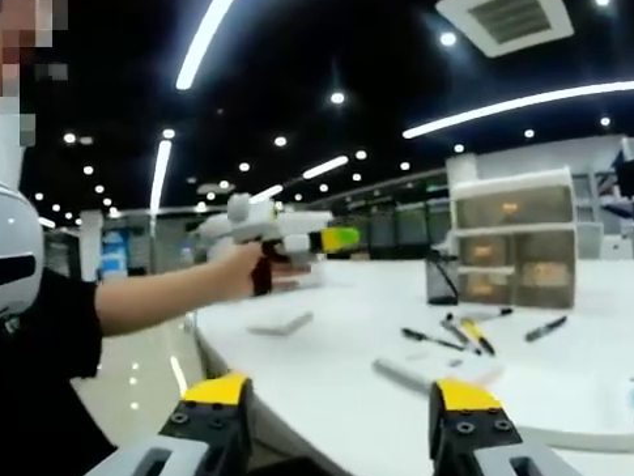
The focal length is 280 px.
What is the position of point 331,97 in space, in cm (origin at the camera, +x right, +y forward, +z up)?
(15.3, 336.9, 188.1)

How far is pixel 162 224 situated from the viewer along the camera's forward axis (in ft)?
18.544

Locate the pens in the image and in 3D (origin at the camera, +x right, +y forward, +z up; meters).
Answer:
(464, 332), at (0.205, 0.333, -0.132)

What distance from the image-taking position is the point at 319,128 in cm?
431.1

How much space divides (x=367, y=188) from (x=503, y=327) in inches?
218.84

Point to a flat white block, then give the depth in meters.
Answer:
(429, 368), 0.232 meters

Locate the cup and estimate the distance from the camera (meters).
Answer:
(445, 277), 0.491 meters

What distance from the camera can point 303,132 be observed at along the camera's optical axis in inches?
173.17

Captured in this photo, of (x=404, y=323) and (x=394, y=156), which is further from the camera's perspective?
(x=394, y=156)

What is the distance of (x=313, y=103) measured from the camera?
3.546 metres

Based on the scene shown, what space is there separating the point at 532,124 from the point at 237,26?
4.711m

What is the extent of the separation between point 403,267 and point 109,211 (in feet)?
21.798

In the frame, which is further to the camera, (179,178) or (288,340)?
(179,178)

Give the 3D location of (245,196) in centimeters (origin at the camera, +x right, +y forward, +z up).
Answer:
(-10.9, 40.8, 6.3)

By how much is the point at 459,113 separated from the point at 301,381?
14.291ft

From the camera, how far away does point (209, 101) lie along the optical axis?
10.260 ft

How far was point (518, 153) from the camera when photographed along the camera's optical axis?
418.5 cm

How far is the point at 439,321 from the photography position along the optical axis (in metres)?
0.405

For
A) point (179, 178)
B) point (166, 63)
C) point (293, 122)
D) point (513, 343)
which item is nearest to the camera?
point (513, 343)

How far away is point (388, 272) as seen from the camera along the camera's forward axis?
1.095m
